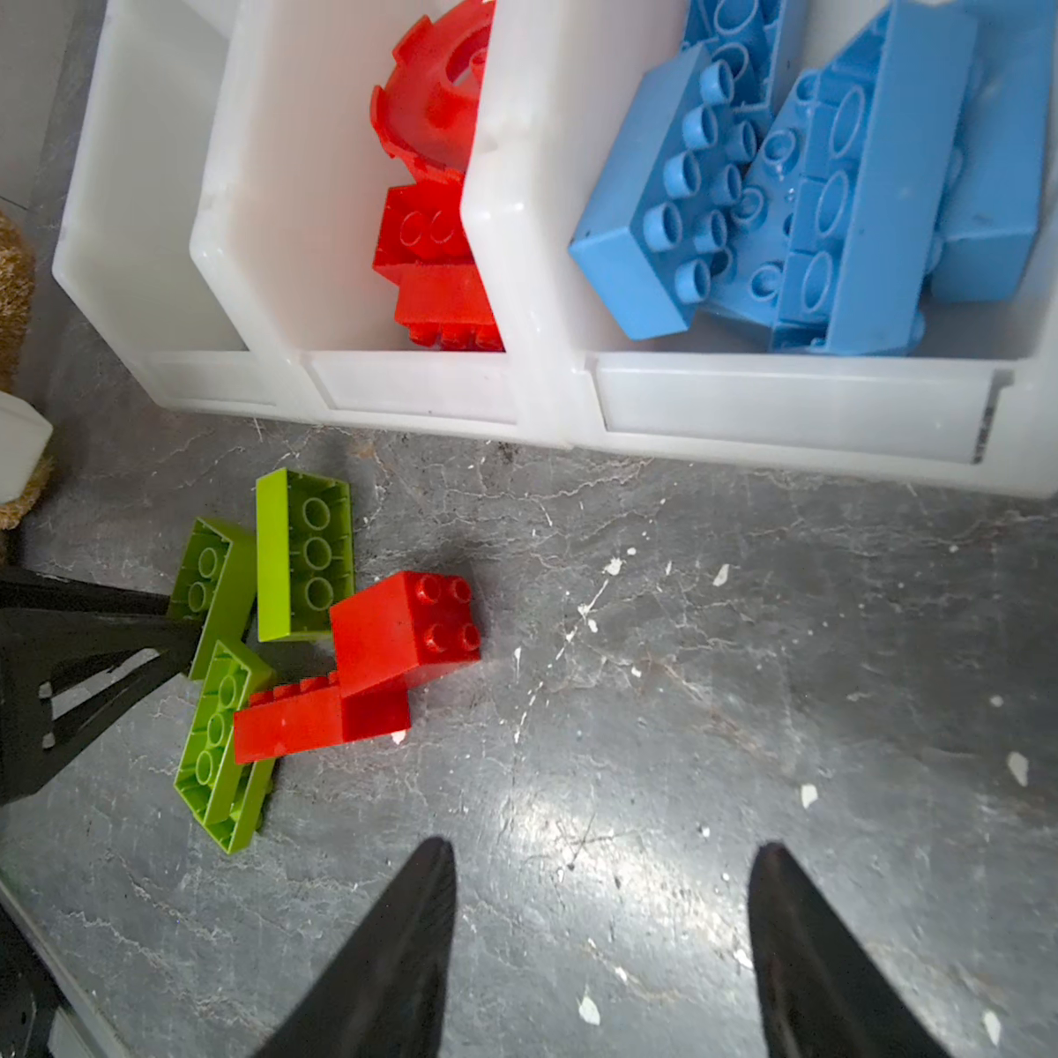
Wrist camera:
Input: Set the gripper width for the blue lego seen at [649, 248]: how wide is it? Reply in plain English.
Output: 3.2 centimetres
